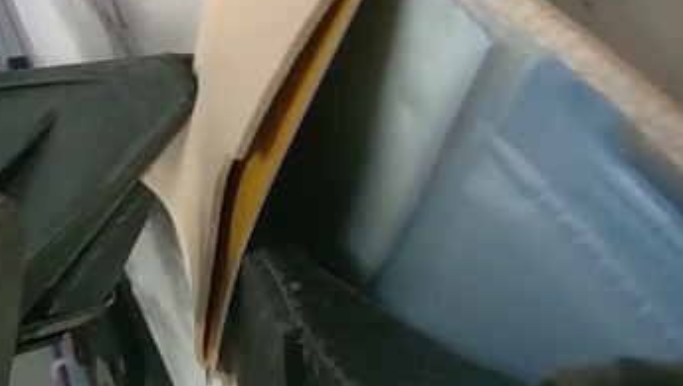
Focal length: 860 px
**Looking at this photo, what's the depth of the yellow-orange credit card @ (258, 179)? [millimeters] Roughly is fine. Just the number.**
136

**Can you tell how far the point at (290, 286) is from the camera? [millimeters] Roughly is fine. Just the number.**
102

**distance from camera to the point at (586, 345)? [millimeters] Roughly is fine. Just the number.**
106

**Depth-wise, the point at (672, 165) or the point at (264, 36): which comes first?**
point at (672, 165)

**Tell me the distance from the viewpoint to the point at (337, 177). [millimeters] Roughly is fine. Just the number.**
145

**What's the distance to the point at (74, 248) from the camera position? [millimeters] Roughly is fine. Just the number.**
185

